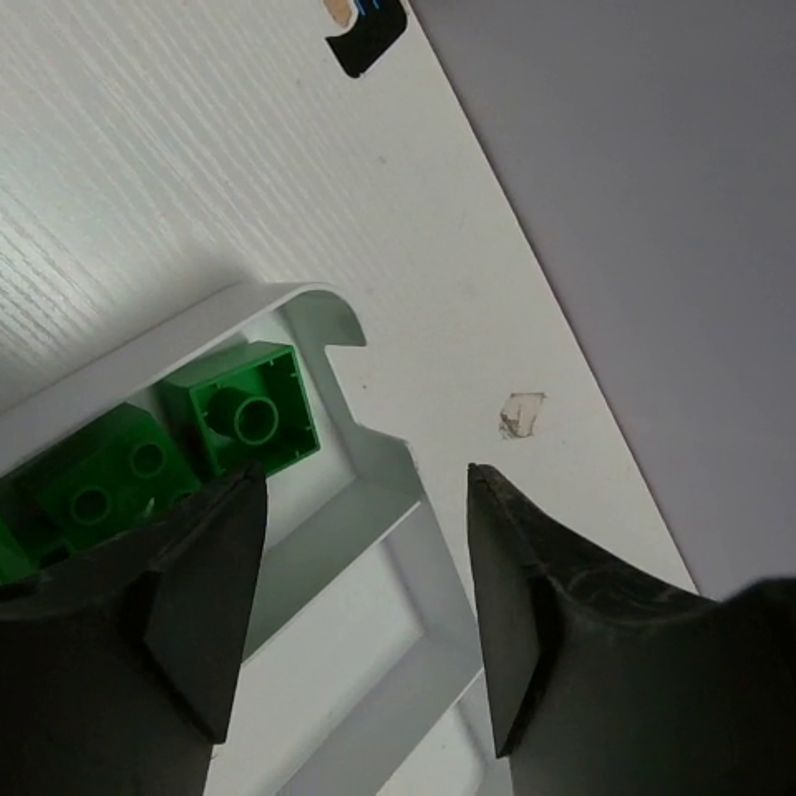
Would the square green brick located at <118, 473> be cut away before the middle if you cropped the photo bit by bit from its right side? no
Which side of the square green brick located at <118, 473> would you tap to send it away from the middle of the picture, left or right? right
